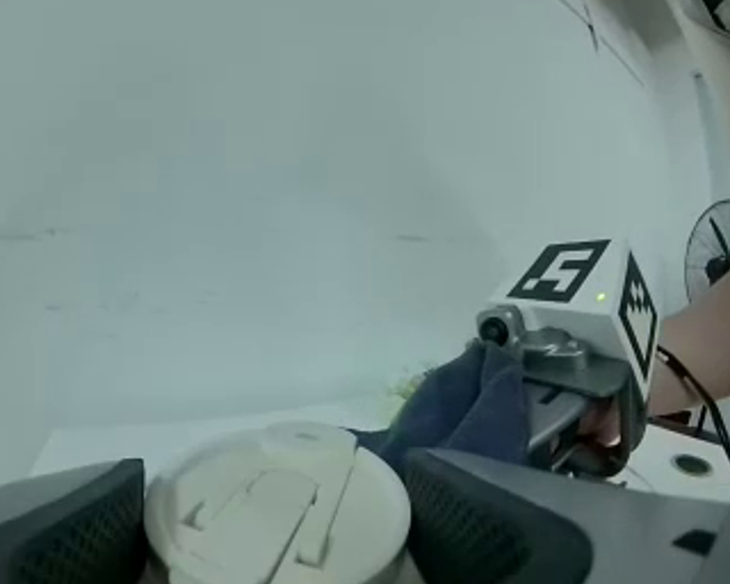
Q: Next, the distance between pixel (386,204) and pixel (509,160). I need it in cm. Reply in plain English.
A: Just about 38.4cm.
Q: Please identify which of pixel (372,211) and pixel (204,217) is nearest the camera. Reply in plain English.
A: Pixel (204,217), by the look of it.
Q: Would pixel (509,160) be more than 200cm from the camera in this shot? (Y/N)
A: N
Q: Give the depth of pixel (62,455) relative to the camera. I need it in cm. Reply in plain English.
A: The camera is 34.0cm from pixel (62,455).
